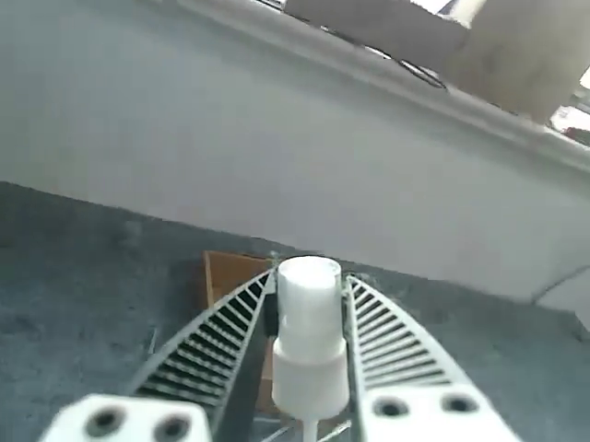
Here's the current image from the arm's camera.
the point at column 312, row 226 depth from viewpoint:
21.6in
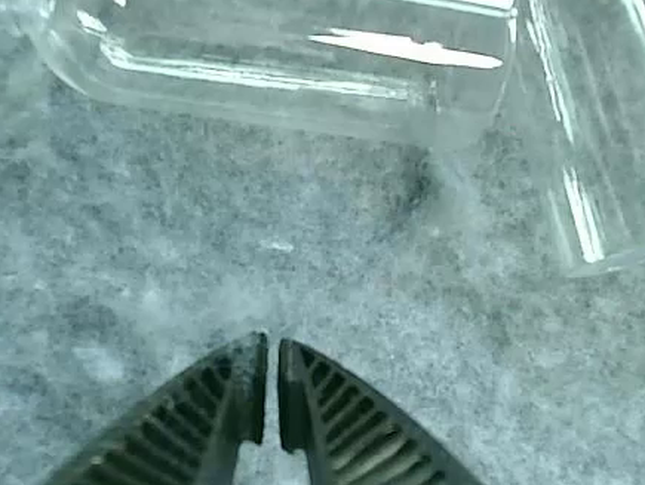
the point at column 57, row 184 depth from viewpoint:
5.7in
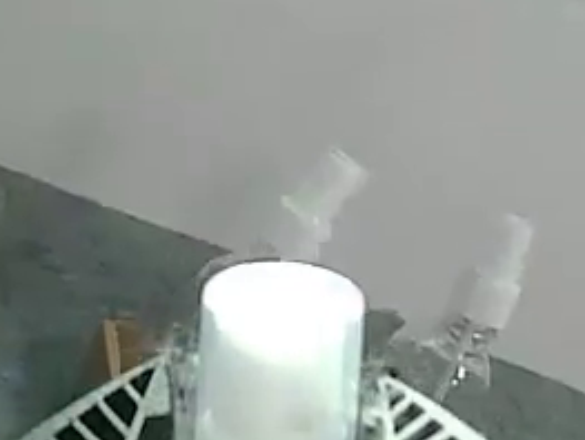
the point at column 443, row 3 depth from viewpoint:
18.5in
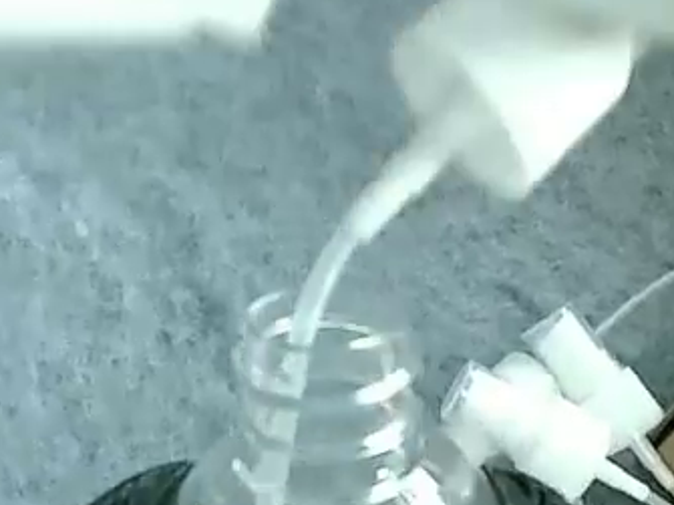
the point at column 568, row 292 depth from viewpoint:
12.0in
